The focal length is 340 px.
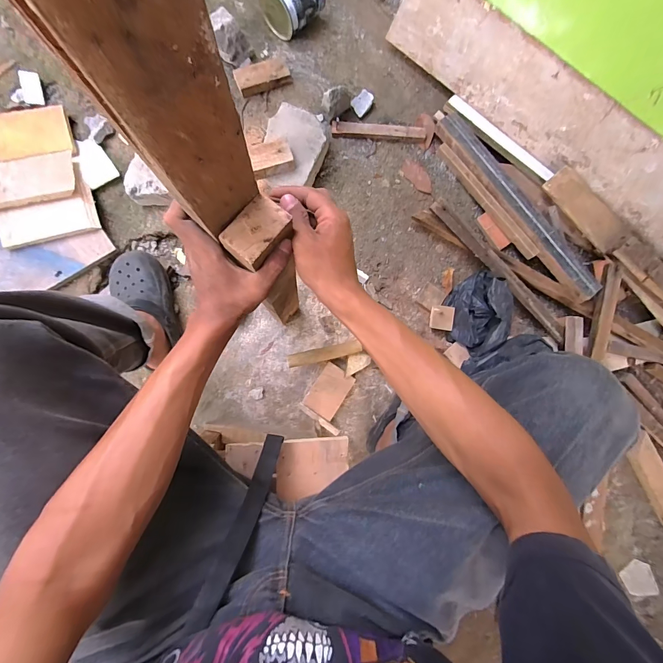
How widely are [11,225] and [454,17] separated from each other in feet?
3.602

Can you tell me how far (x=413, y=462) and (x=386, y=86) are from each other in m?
0.916

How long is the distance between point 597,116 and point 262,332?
90.3cm

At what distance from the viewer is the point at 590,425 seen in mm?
332

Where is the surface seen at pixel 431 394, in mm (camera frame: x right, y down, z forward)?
(94, 57, 319)

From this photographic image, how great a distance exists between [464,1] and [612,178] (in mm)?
530

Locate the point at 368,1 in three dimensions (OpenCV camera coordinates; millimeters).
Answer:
(101, -887, 860)

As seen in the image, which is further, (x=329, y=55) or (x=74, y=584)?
(x=329, y=55)

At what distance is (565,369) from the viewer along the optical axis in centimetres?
35.6

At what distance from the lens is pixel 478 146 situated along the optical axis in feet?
2.579

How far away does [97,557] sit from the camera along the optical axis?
0.274 metres

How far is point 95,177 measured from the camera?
2.586ft

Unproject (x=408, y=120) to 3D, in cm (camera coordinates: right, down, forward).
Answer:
(20.2, -55.3, 85.2)

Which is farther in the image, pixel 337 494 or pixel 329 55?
pixel 329 55

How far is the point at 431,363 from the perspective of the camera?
31.9 centimetres

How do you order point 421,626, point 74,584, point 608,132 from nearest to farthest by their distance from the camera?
point 74,584, point 421,626, point 608,132

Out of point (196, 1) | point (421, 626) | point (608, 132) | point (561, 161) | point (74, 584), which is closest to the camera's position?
point (196, 1)

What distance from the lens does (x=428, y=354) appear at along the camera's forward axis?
1.065 feet

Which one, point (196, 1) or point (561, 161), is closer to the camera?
point (196, 1)

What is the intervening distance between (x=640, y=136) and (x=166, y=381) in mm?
1023

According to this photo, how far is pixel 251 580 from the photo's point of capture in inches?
14.43

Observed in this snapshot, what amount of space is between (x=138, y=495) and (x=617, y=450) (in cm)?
44.0

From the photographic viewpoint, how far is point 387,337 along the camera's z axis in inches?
12.82
